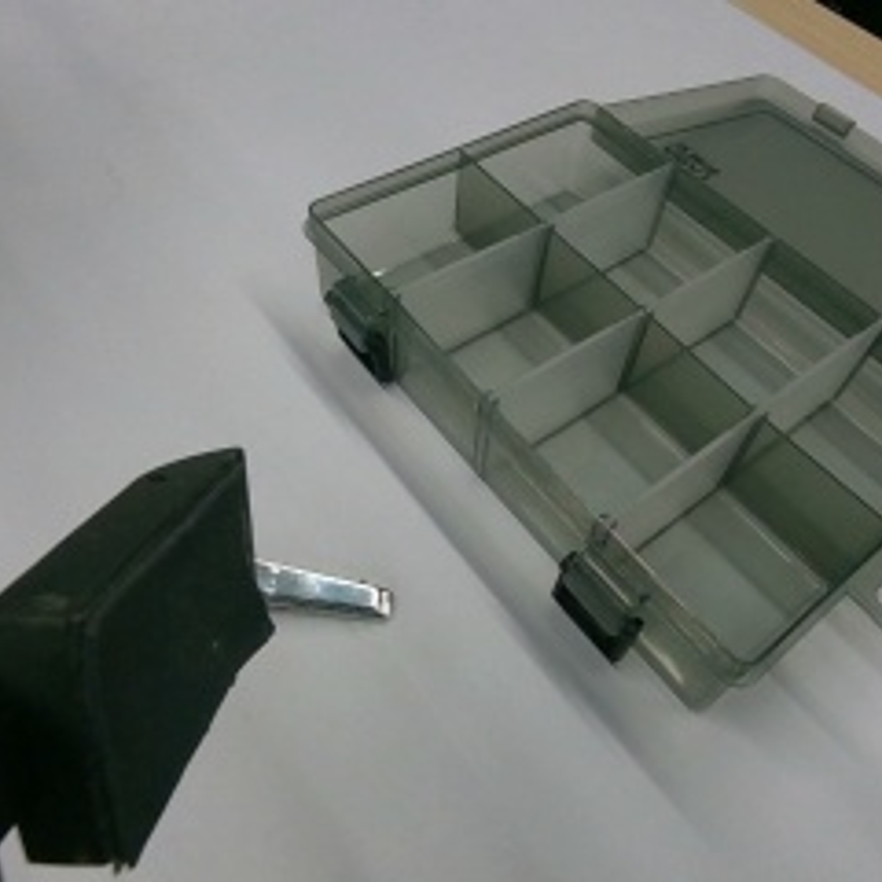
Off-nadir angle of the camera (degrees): 35 degrees
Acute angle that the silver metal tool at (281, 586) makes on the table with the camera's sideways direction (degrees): 6 degrees
